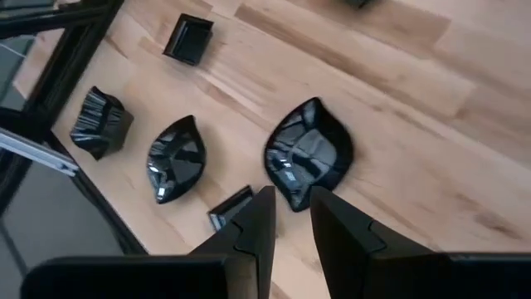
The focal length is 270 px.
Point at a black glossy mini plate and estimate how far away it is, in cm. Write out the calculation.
Location: (224, 212)
Edge pixels: (211, 222), (252, 190)
Size in the image = √((252 − 211)² + (222 − 190)²) = 52 px
Real size ≈ 6.0 cm
Distance from the camera = focal length × real size / size in the image = 270 × 6.0 / 52 = 31.2 cm
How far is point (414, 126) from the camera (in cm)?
24.7
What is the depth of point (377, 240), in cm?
6.3
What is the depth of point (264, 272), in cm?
7.0
